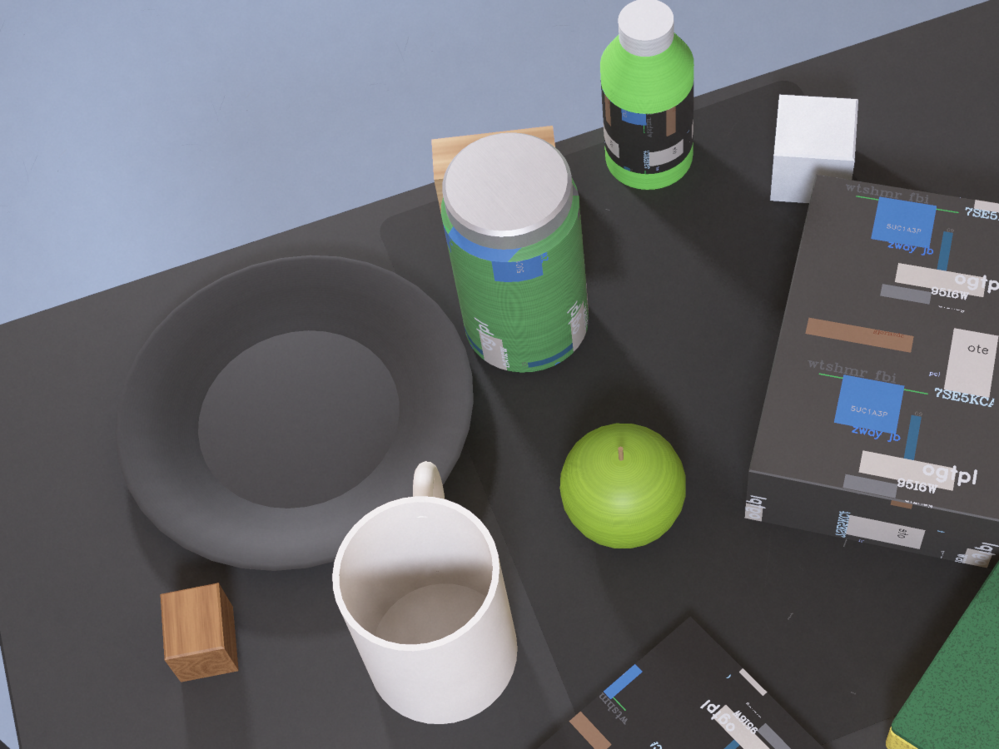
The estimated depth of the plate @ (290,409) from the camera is 91 cm.
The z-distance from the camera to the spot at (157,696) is 84 cm.
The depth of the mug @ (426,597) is 85 cm.
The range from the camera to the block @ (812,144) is 92 cm.
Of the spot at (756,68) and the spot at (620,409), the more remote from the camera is the spot at (756,68).
